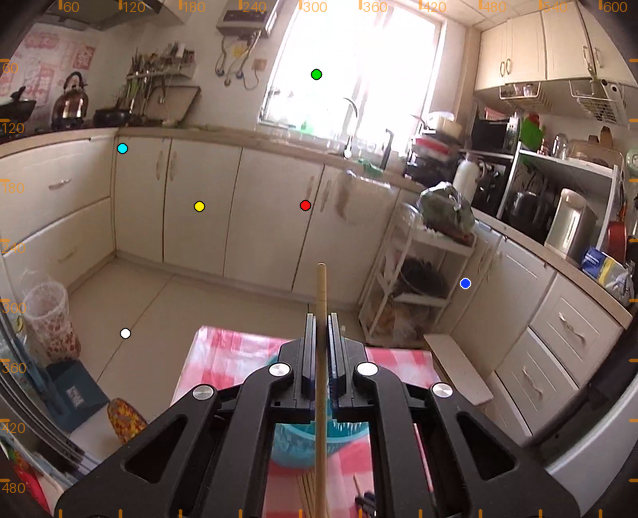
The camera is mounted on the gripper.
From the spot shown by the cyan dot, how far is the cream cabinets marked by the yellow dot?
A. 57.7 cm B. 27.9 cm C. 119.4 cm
A
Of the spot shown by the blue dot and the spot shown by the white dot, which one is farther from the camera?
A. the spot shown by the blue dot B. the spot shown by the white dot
A
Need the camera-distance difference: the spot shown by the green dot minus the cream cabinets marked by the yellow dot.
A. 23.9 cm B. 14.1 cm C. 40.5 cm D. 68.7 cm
A
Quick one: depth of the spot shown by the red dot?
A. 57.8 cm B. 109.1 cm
B
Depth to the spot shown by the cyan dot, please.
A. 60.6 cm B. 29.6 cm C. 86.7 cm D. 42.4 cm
C
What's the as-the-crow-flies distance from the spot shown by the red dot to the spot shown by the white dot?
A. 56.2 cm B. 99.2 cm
B
